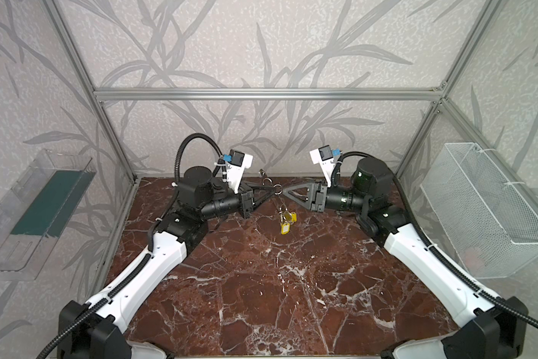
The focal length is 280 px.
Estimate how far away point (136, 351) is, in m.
0.525
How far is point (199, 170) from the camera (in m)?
0.574
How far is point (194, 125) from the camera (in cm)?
108.9
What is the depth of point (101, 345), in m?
0.399
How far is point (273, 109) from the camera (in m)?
1.047
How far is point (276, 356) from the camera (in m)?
0.785
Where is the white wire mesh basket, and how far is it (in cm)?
(488, 237), 79.0 cm
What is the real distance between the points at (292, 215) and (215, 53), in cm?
63.1
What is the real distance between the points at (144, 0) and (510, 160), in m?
1.087
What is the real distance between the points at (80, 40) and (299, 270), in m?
0.999
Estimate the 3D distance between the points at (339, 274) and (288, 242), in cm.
20.7
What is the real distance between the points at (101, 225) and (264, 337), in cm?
71.8
